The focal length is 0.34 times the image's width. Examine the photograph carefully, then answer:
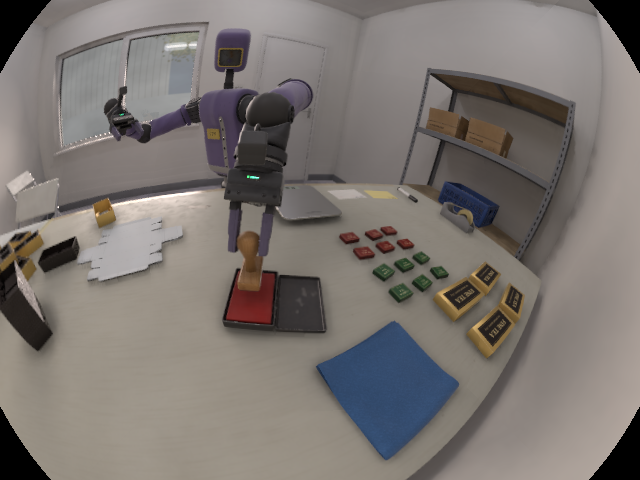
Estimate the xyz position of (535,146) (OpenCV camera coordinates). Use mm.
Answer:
(1541, -669, 896)

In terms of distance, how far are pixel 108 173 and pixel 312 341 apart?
315.7 cm

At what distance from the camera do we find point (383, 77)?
2027 mm

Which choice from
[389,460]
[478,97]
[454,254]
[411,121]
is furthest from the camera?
[411,121]

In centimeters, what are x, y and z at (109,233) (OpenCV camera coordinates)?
(-51.4, -1.6, 35.3)

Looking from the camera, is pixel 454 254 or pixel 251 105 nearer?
pixel 251 105

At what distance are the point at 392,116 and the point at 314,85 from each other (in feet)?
3.78

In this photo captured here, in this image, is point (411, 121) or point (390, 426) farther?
point (411, 121)

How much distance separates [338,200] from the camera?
2.293 ft

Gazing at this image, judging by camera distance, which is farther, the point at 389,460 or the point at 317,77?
the point at 317,77

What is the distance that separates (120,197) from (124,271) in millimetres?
2845

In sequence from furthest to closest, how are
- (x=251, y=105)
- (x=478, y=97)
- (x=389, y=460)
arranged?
1. (x=478, y=97)
2. (x=251, y=105)
3. (x=389, y=460)

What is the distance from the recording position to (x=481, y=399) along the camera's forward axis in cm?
19.4

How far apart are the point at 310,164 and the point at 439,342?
121.48 inches

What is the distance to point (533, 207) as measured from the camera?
3.336ft

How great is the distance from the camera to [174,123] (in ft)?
2.02

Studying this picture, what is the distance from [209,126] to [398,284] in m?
0.77

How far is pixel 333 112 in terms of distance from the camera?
2.74 meters

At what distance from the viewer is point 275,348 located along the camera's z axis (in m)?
0.25

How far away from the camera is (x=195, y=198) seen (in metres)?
0.57

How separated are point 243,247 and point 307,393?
0.19 meters

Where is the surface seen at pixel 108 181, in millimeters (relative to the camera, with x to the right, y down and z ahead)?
(-2687, -743, 1752)

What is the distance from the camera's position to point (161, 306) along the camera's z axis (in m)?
0.26
